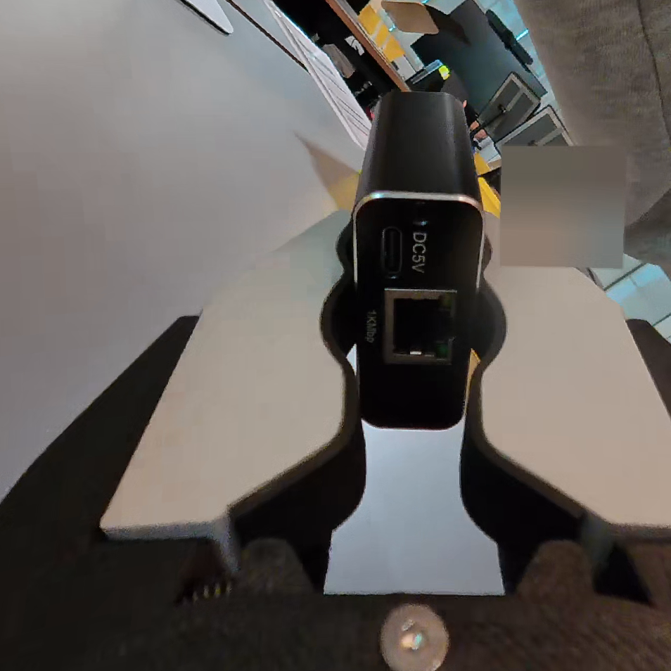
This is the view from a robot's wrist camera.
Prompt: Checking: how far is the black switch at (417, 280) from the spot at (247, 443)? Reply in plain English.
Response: I'd say 3.9 cm.

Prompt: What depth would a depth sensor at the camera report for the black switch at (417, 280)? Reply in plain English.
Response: The depth is 9.7 cm.

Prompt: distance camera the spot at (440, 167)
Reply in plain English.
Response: It's roughly 9.6 cm from the lens.

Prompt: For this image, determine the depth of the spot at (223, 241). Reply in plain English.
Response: Depth: 27.3 cm.

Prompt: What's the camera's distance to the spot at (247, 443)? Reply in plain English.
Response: Approximately 7.8 cm.

